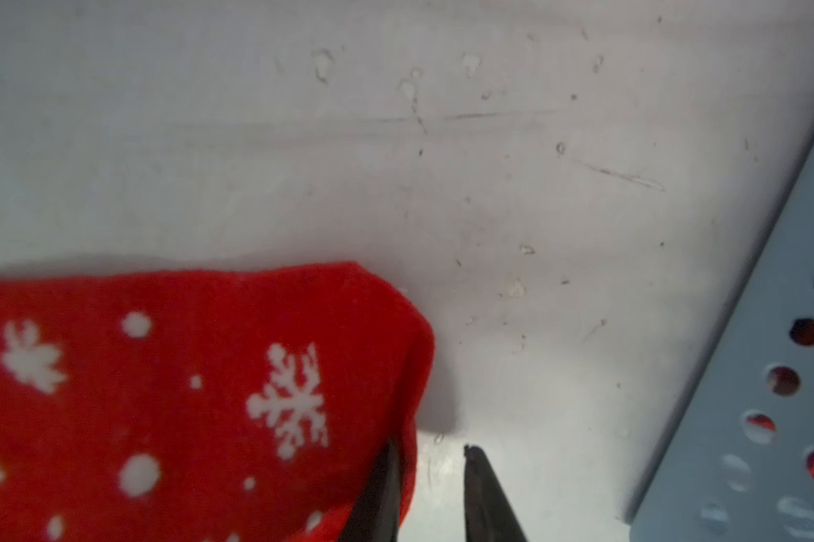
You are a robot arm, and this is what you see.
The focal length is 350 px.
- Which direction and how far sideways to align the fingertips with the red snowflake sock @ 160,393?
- 5.7 cm left.
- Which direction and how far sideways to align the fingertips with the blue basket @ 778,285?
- 10.6 cm right.
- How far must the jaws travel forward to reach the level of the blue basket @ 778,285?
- 3.2 cm.
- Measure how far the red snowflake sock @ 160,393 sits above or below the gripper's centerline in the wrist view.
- 3.3 cm up.
